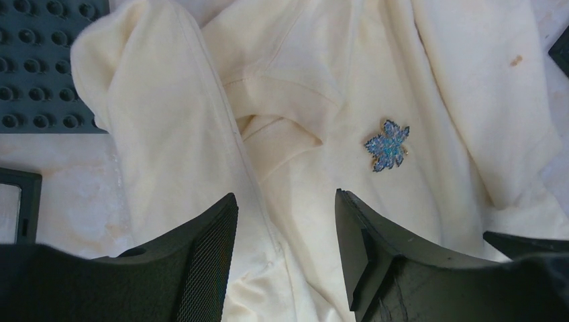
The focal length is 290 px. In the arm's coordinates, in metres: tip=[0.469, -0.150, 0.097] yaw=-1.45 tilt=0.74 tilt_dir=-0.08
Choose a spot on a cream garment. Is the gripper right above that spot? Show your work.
Cream garment: at (145, 77)
Where the gripper would land: (271, 172)
Gap right in the image ~ -0.078 m
Gap up in the image ~ 0.064 m
Image right, in the arm's axes = (cos(yaw), sin(yaw)) = (cos(-1.45), sin(-1.45)) = (0.121, -0.993)
Image up, in the arm's axes = (-sin(yaw), cos(yaw)) = (0.993, 0.121)
Move = gap right * image right + gap up * image up = -0.078 * (0.121, -0.993) + 0.064 * (0.993, 0.121) = (0.054, 0.085) m
New position = tip + move = (0.469, -0.150) + (0.054, 0.085) = (0.523, -0.065) m
Distance to move = sqrt(0.054**2 + 0.085**2) = 0.101 m
Lined up (within 0.02 m)? 0.101 >= 0.02, so no
